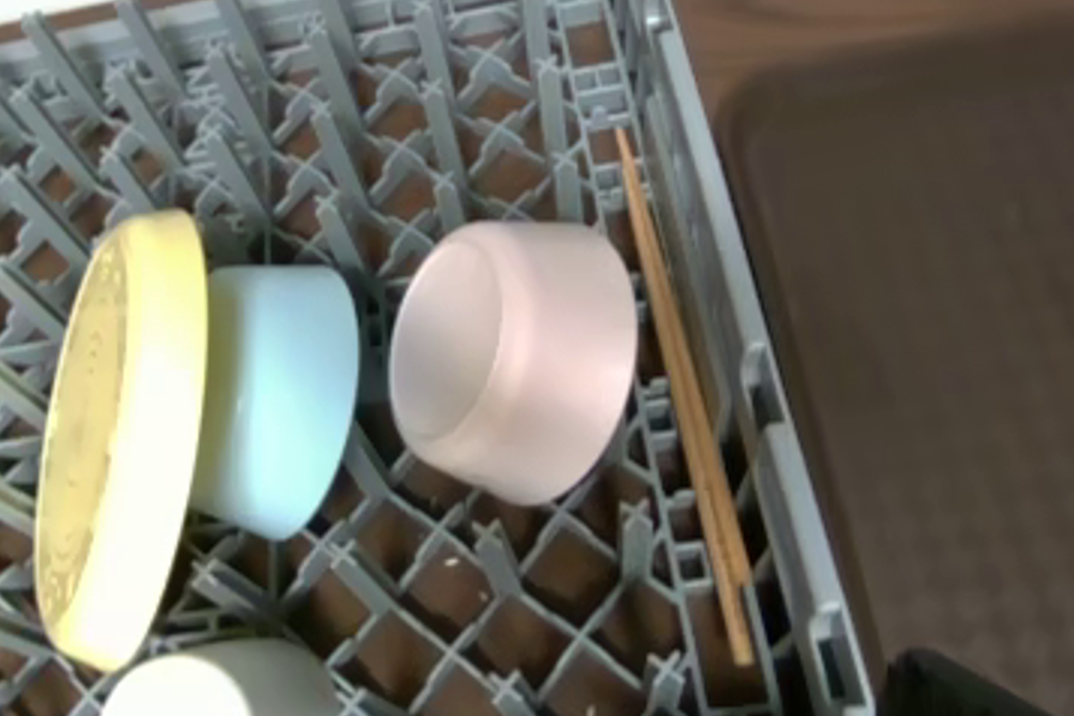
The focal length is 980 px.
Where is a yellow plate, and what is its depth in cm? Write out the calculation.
Position in the image: (127, 389)
Endpoints: (89, 662), (152, 215)
Size in pixels = √((152 − 89)² + (662 − 215)²) = 451 px
True size ≈ 16.1 cm
Distance = focal length × true size ÷ size in pixels = 980 × 16.1 ÷ 451 = 35.0 cm
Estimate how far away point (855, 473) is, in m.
0.421
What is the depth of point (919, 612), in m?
0.392
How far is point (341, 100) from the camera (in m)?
0.537
